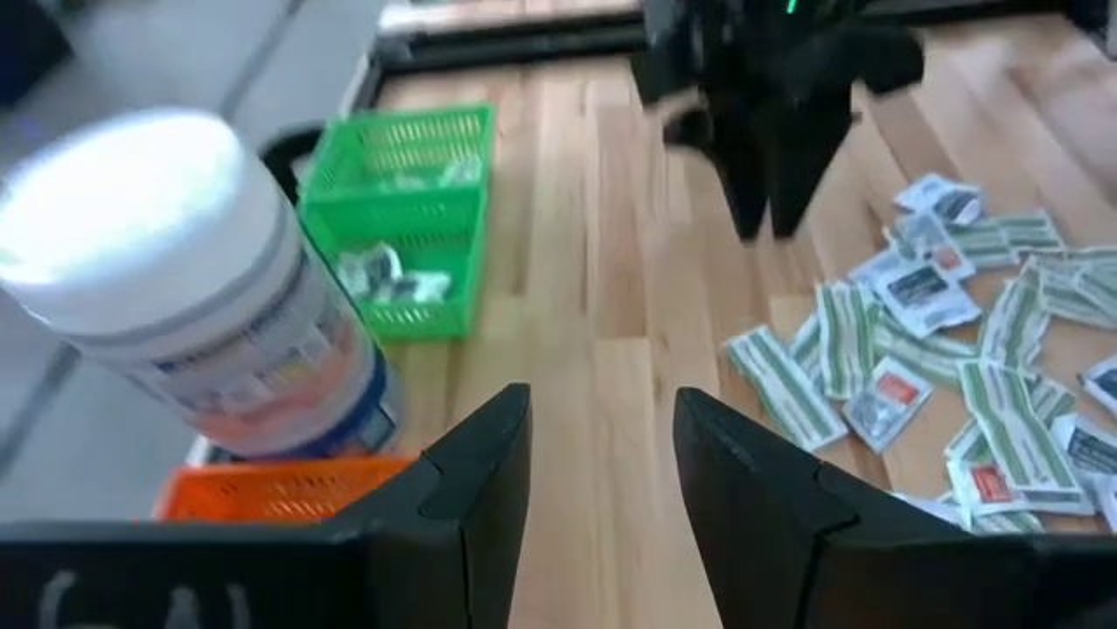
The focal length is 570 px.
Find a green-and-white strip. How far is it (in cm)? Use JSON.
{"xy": [805, 416], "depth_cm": 36.1}
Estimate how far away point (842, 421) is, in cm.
35.6
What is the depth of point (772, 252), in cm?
45.0
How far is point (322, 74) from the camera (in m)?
2.580
